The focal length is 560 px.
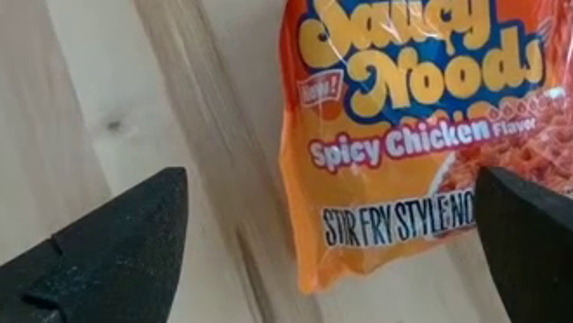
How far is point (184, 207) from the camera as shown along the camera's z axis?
0.106 meters

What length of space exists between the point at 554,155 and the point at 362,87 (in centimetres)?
7.1

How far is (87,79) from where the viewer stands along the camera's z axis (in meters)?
0.211

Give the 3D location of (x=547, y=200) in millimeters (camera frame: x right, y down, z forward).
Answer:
(41, 6, 90)

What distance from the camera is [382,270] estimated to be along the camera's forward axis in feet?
0.747

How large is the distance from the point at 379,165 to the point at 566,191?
2.68 inches

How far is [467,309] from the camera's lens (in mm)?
233

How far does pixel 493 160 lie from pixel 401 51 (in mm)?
49

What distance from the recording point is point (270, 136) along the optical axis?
0.221 metres

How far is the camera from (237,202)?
21.9 centimetres

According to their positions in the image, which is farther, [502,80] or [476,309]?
[476,309]

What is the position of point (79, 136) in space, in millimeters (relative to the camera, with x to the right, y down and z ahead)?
(-77, -10, 210)

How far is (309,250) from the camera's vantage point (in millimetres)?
202

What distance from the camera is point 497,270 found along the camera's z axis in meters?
0.101

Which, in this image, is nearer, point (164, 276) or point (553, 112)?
point (164, 276)

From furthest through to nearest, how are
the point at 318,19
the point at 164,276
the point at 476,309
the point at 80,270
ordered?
the point at 476,309
the point at 318,19
the point at 164,276
the point at 80,270

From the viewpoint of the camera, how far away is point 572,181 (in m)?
0.199

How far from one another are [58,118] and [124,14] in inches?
1.82

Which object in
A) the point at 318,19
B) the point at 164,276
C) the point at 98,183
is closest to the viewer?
the point at 164,276

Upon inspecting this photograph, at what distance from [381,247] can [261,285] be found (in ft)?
0.164

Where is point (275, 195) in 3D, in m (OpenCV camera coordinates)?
(-0.004, 0.013, 0.221)

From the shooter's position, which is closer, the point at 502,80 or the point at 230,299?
the point at 502,80

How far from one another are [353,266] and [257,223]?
4.1 centimetres
